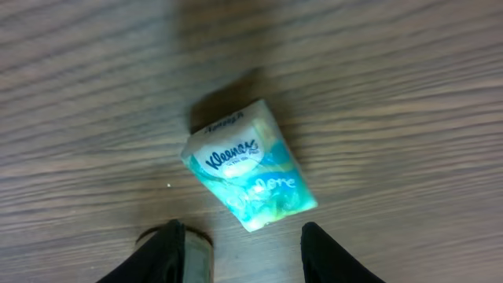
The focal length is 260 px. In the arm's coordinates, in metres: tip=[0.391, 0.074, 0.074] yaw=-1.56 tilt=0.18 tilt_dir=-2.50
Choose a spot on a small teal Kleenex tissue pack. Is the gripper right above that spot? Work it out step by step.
Small teal Kleenex tissue pack: at (250, 167)
Going straight down, the gripper lands at: (240, 159)
Error right in the picture ~ 0.006 m
Error up in the picture ~ -0.005 m
Picture right, in the arm's axes = (cos(yaw), sin(yaw)) = (cos(-1.56), sin(-1.56)) = (0.011, -1.000)
Picture up, in the arm's axes = (-sin(yaw), cos(yaw)) = (1.000, 0.011)
Move = error right * picture right + error up * picture up = 0.006 * (0.011, -1.000) + (-0.005) * (1.000, 0.011) = (-0.005, -0.006) m
New position = tip + move = (0.391, 0.074) + (-0.005, -0.006) = (0.386, 0.068) m
Length of the move = sqrt((-0.005)**2 + (-0.006)**2) = 0.008 m
Lined up (within 0.02 m)? 0.008 < 0.02, so yes
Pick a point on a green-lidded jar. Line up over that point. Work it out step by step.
Green-lidded jar: at (200, 255)
Going straight down, the gripper lands at: (240, 159)
Error right in the picture ~ -0.031 m
Error up in the picture ~ -0.098 m
Picture right, in the arm's axes = (cos(yaw), sin(yaw)) = (cos(-1.56), sin(-1.56)) = (0.011, -1.000)
Picture up, in the arm's axes = (-sin(yaw), cos(yaw)) = (1.000, 0.011)
Move = error right * picture right + error up * picture up = -0.031 * (0.011, -1.000) + (-0.098) * (1.000, 0.011) = (-0.098, 0.030) m
New position = tip + move = (0.391, 0.074) + (-0.098, 0.030) = (0.293, 0.104) m
Length of the move = sqrt((-0.098)**2 + 0.030**2) = 0.102 m
Lined up before the move (within 0.02 m)? 0.102 >= 0.02, so no
